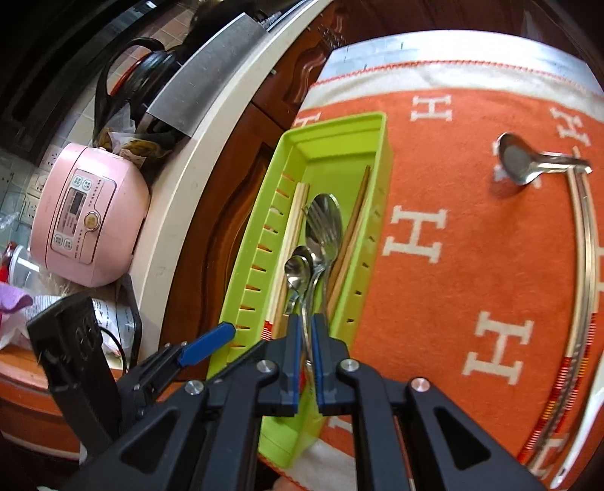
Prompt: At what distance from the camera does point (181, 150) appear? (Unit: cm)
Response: 30.4 centimeters

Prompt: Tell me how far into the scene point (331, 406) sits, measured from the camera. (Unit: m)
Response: 0.066 meters

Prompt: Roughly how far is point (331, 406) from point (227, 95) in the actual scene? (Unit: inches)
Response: 14.9 inches

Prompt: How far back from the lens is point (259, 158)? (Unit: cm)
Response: 36.4 centimeters

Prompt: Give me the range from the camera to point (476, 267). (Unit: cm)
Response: 13.1 centimeters

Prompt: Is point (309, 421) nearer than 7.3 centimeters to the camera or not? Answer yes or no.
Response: No

